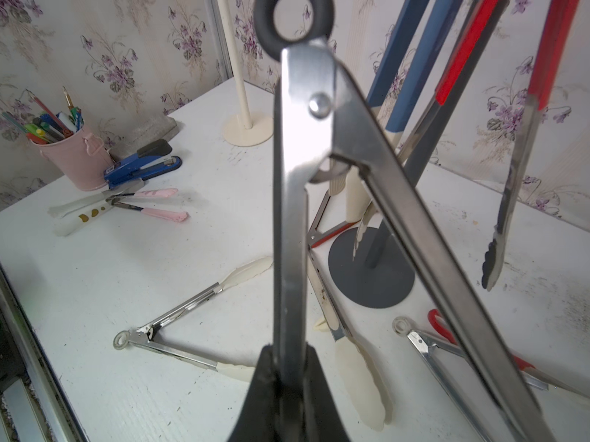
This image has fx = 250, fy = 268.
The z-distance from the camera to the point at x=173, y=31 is 25.6 inches.
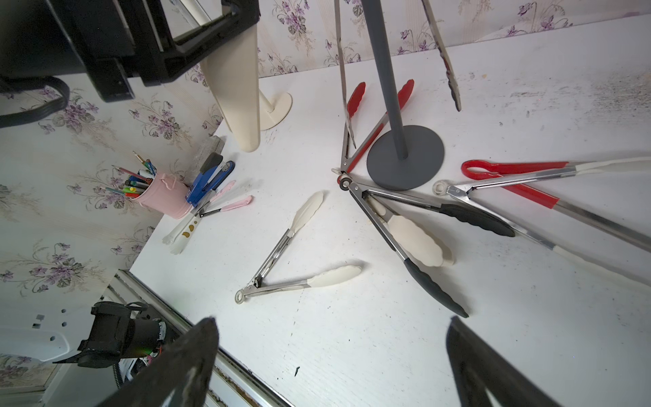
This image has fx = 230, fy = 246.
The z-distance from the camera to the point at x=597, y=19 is 16.7 inches.
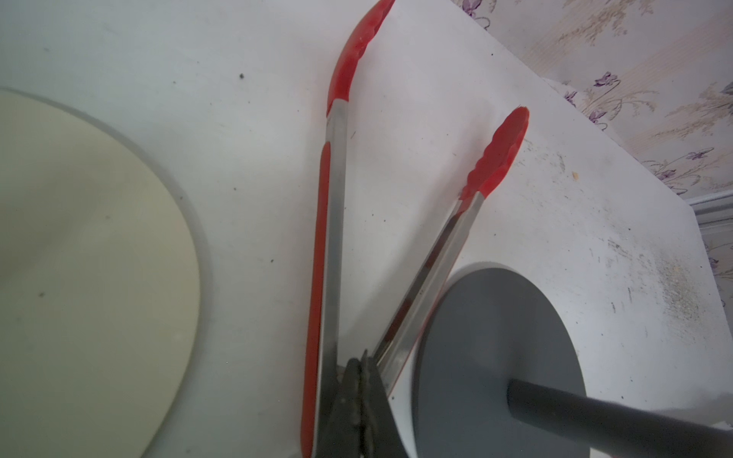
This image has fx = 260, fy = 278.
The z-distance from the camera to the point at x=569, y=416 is 4.6 inches.
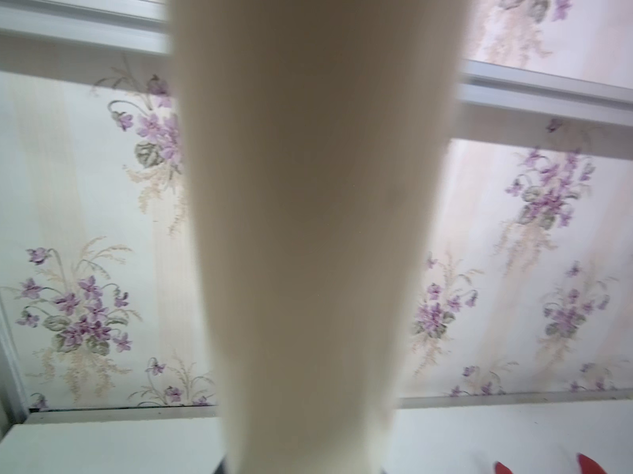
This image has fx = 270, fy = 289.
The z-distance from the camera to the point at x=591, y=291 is 16.9 inches.
